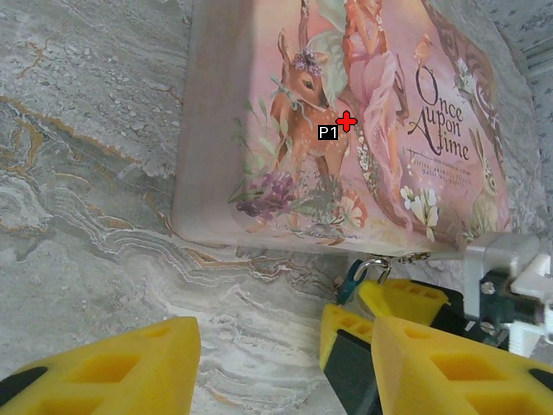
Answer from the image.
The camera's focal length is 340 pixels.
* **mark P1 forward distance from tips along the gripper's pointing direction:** 9.6 centimeters
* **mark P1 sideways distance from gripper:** Right by 3.1 centimeters
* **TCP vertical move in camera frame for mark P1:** Up
